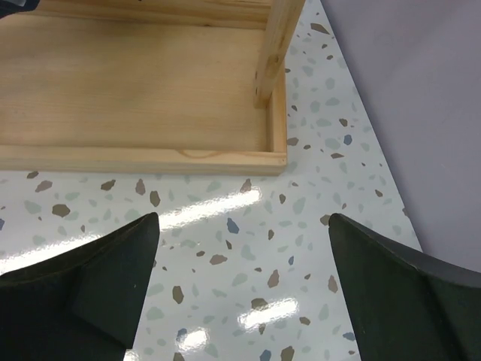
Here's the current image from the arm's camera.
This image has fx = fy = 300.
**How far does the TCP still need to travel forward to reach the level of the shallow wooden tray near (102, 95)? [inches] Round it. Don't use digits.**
ten inches

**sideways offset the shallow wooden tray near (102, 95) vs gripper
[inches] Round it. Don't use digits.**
left seven inches

